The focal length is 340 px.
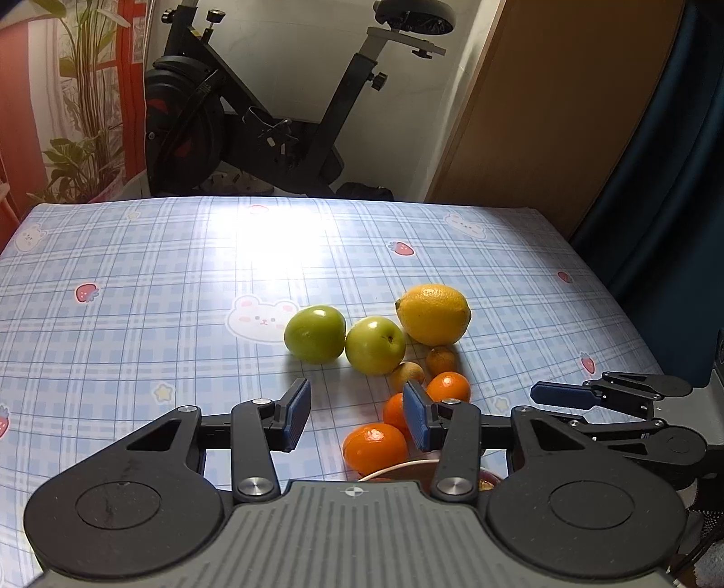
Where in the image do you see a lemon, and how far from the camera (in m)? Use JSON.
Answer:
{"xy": [433, 315], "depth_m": 0.270}

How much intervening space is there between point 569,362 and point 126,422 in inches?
17.14

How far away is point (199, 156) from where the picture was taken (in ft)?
3.089

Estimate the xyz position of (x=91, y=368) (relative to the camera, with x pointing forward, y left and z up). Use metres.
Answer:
(0.209, 0.215, -0.052)

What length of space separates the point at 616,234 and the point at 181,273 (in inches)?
28.46

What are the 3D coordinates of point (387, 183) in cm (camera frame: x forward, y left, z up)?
(123.4, -12.6, 46.5)

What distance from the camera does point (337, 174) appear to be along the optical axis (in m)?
0.986

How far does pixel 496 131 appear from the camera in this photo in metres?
0.490

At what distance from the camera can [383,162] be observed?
46.26 inches

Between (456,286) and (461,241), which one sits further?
(461,241)

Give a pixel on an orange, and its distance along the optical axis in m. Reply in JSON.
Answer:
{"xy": [374, 447], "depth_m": 0.202}

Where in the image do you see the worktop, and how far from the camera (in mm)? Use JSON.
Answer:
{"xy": [136, 317], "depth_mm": 252}

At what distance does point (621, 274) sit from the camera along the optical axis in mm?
502

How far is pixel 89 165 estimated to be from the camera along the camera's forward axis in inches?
24.40

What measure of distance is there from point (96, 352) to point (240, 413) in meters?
0.223

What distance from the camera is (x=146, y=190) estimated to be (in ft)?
3.091

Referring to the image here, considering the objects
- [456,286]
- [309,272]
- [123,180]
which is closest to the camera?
[309,272]

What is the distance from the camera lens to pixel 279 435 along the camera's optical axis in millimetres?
93

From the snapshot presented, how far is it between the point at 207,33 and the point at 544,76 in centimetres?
87.5

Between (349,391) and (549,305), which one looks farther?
(549,305)
